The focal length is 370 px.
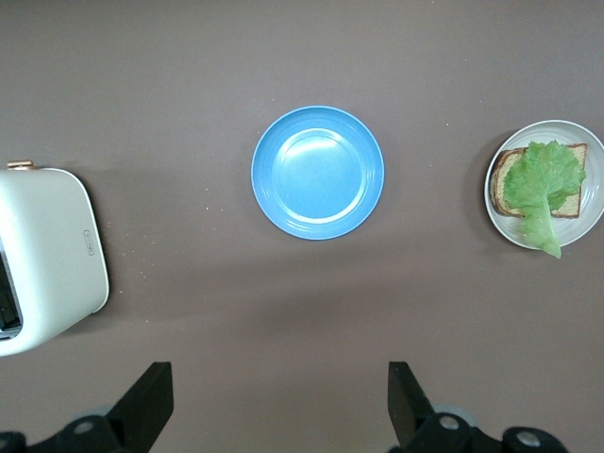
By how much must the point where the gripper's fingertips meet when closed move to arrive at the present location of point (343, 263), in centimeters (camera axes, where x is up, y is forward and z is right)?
(0.8, 42.8, 7.2)

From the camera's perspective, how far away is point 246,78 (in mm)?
546

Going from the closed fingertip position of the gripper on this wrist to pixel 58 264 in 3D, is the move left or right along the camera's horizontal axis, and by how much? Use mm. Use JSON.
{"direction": "left", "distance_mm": 305}

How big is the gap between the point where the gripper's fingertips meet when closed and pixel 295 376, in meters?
0.492

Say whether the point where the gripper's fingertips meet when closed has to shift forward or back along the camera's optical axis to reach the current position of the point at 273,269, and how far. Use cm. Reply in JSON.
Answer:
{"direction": "forward", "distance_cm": 42.7}

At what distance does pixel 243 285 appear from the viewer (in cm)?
59.4

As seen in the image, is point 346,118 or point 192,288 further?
point 192,288

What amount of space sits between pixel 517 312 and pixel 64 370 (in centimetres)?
76.9

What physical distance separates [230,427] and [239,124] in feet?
1.676

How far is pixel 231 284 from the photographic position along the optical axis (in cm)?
59.4

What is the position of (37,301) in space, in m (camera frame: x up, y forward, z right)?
(-0.084, 0.429, -0.317)

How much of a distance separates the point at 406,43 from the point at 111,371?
707 millimetres

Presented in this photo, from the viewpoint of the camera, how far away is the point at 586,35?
1.790 ft

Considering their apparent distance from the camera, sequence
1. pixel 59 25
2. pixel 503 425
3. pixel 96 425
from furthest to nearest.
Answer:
pixel 503 425
pixel 59 25
pixel 96 425

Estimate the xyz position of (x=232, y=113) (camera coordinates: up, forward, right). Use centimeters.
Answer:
(17.7, 55.3, -11.0)

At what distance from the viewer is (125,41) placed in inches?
21.02

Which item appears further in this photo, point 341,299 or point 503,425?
point 503,425

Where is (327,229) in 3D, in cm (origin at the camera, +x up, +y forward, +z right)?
(0.1, 57.1, 3.6)

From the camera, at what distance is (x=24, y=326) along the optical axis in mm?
428

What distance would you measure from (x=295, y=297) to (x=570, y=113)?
51.9 centimetres

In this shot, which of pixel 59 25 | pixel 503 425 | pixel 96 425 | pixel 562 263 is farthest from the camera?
pixel 503 425

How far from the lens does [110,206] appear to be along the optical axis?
570 mm

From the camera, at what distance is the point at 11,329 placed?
1.435ft

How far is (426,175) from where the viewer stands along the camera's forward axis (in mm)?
573

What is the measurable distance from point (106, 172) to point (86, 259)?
137 mm

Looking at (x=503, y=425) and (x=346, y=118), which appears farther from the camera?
(x=503, y=425)

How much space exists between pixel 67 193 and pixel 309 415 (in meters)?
0.519
